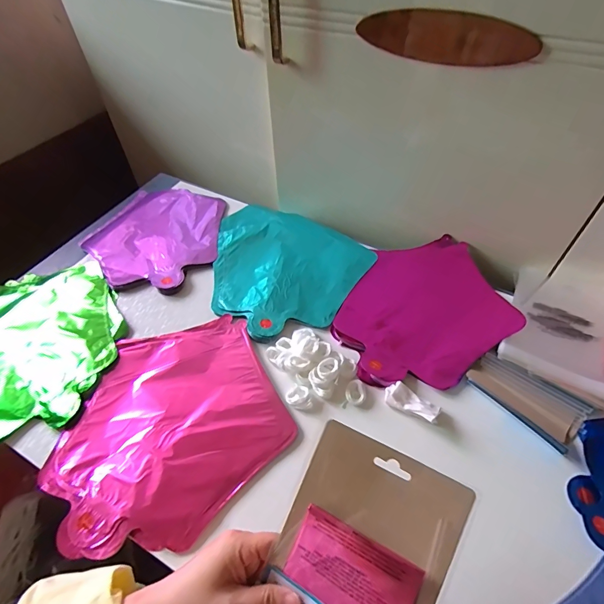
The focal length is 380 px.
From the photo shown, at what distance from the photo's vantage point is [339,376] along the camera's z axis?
45.9 centimetres

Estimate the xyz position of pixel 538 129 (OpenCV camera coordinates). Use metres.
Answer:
(0.377, -0.275, 0.612)

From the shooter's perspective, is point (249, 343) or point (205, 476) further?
point (249, 343)

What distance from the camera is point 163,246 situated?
62.4 cm

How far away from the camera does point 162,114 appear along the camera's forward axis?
109.9cm

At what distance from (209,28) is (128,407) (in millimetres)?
1138

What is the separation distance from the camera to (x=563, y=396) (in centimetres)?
44.6

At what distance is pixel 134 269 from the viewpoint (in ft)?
1.930

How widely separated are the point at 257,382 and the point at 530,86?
0.604 meters

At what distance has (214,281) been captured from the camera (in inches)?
22.56

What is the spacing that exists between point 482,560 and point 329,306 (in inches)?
12.63

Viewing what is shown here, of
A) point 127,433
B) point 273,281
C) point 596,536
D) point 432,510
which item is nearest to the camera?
point 432,510

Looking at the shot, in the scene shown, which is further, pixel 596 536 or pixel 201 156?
pixel 201 156

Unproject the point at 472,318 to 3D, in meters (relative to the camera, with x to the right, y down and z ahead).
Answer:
(0.221, 0.022, 0.500)

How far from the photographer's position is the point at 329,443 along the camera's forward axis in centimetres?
29.8

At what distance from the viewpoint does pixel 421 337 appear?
0.490m

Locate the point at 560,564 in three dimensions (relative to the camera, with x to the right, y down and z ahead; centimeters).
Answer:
(23.5, 23.9, 35.0)

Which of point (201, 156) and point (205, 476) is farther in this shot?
point (201, 156)

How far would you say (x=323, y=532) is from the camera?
0.284 metres

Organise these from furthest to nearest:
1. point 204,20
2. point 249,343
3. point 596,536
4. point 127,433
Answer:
point 204,20 > point 249,343 > point 127,433 > point 596,536

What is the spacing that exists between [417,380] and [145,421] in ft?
1.048

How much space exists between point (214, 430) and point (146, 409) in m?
0.086

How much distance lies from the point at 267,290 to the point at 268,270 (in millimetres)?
44
